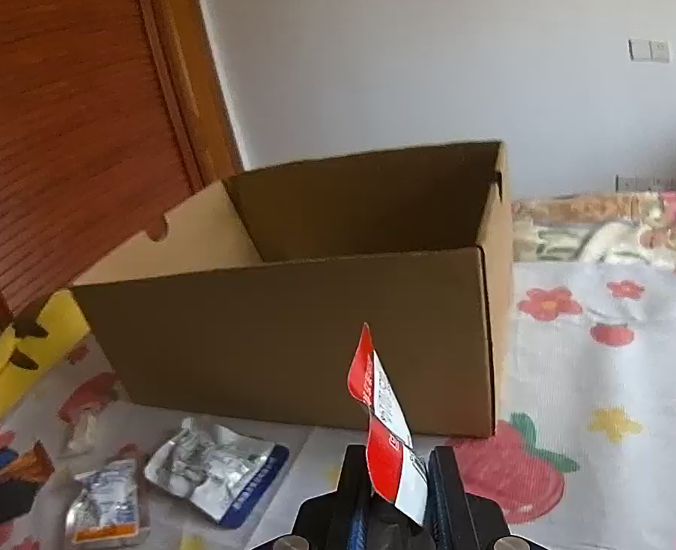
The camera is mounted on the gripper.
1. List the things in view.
Cardboard box, small packets, patterned cloth, gripper, yellow item, wall switches, brown wooden panel
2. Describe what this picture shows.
A black gripper holds a red and white packet in front of an open cardboard box on a fruit-and-flower patterned cloth, with a few other small packets lying nearby.
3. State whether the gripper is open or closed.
Closed on an item
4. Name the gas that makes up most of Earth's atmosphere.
Nitrogen
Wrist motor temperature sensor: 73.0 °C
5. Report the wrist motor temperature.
73.0 °C
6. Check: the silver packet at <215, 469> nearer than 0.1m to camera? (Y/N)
N.
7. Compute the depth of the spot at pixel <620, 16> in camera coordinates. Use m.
Approx. 1.369m.
